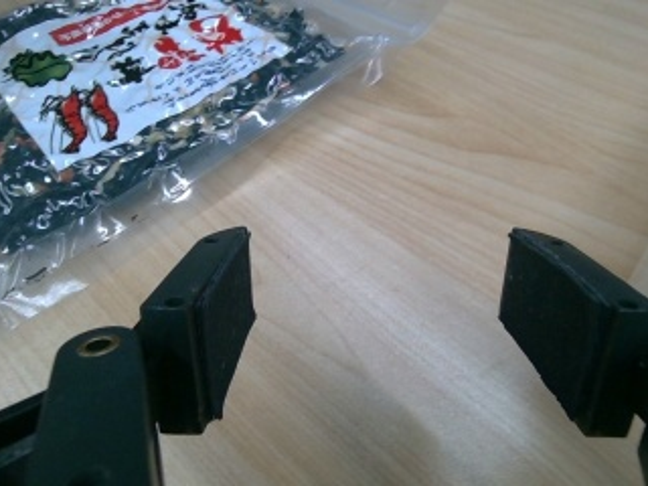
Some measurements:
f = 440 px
Seen from the camera, the bag @ 102,112 lies at a depth of 19.0 cm.
The estimated depth of the point at 454,264 from the camera is 16.6 cm.
Measured from the camera, the farther of the point at 312,223 and the point at 229,401 is the point at 312,223.
The point at 11,296 has a depth from the camera of 15.6 cm.
